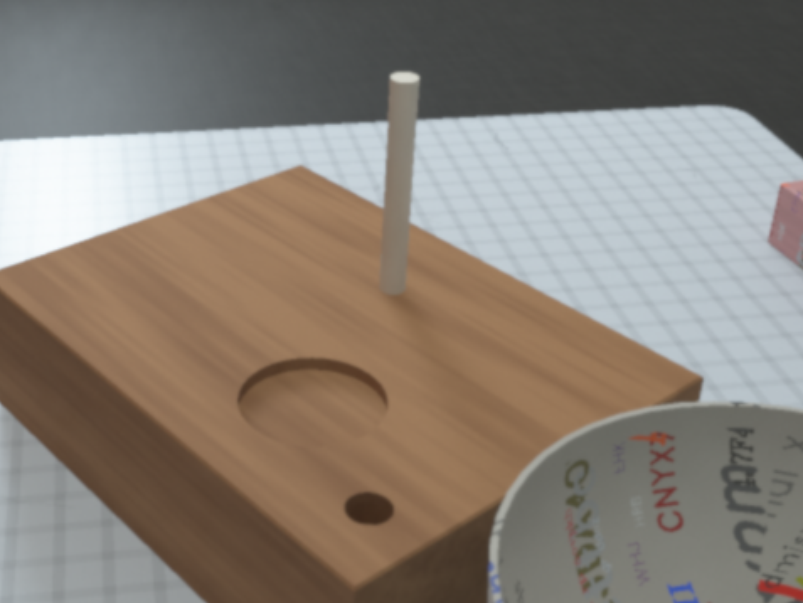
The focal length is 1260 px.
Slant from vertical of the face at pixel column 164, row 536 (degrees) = 0
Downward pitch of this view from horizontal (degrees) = 31
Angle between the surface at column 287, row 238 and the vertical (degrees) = 90
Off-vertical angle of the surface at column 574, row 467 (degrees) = 7
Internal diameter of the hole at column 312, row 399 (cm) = 3
